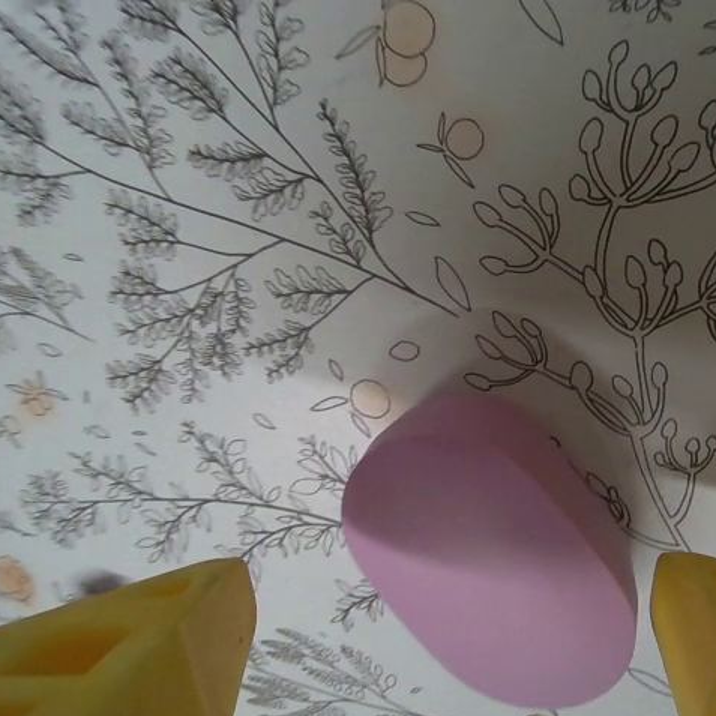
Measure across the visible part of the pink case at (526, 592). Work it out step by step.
True span ≈ 6.1 cm
Edge pixels: (392, 425), (606, 692)
Apparent span = √((606 - 392)² + (692 - 425)²) = 342 px
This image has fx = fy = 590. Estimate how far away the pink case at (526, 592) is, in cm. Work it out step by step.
Depth = focal length · true span / apparent span = 590 · 6.1 / 342 = 10.5 cm
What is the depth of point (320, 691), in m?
0.16
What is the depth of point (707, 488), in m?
0.11
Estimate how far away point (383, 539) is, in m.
0.10
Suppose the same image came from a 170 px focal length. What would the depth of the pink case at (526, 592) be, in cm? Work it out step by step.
Depth = focal length · true span / apparent span = 170 · 6.1 / 342 = 3.0 cm
